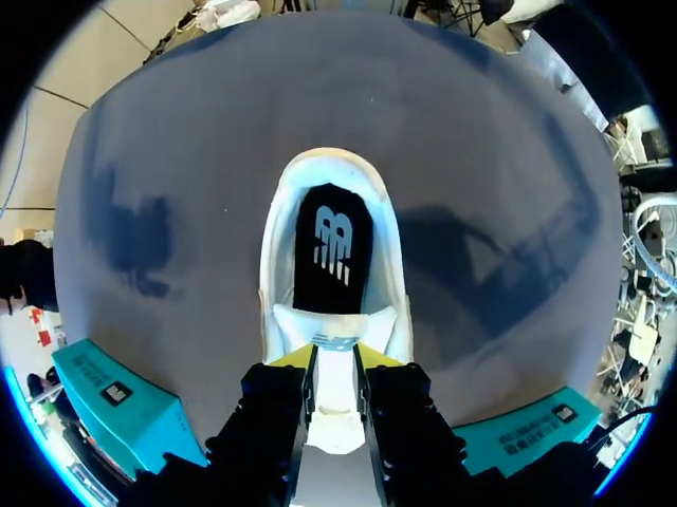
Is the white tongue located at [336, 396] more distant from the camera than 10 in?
No
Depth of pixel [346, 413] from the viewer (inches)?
5.8
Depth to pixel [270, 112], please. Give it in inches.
8.1
